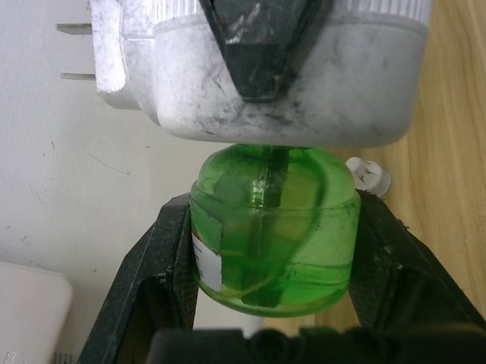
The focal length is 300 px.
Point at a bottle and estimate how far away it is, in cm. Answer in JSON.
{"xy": [276, 208], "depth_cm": 6.4}
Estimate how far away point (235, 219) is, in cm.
6.5
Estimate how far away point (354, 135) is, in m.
0.057
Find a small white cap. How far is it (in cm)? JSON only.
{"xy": [372, 178], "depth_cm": 22.7}
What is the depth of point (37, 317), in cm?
13.9
